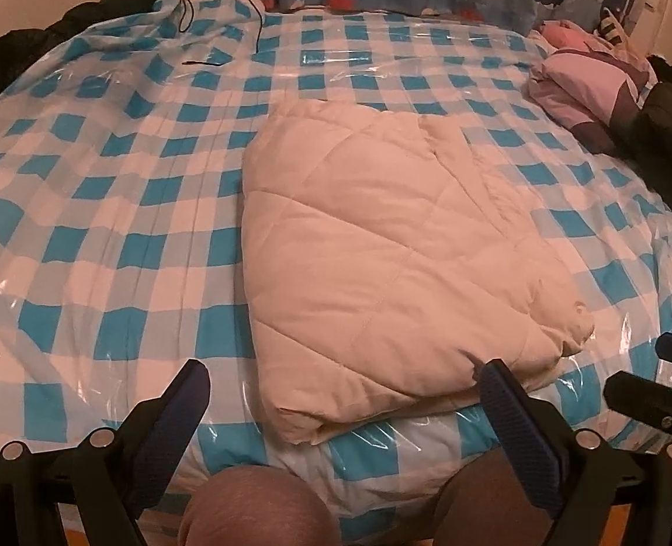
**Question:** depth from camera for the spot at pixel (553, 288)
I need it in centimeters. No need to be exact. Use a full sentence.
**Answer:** The spot at pixel (553, 288) lies at roughly 24 centimeters from the camera.

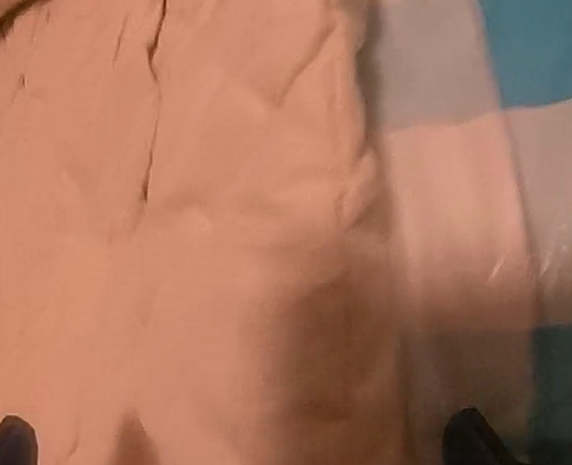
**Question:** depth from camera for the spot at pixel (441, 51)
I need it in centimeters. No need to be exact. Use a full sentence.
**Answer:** The spot at pixel (441, 51) lies at roughly 15 centimeters from the camera.

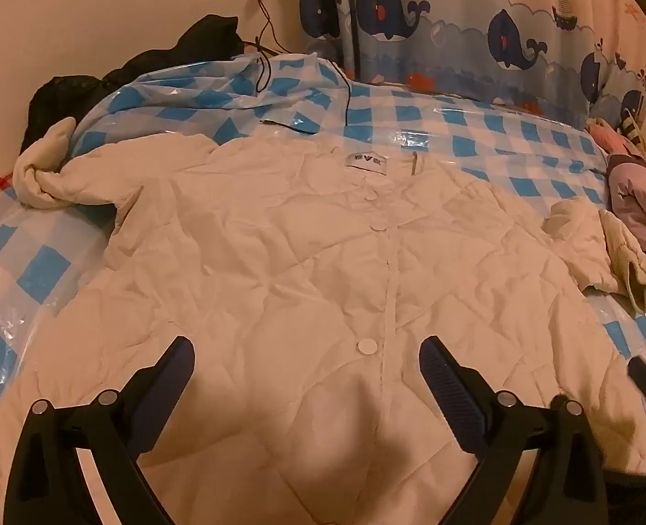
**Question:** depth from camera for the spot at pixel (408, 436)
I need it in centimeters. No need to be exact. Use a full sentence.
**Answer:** The spot at pixel (408, 436) lies at roughly 15 centimeters from the camera.

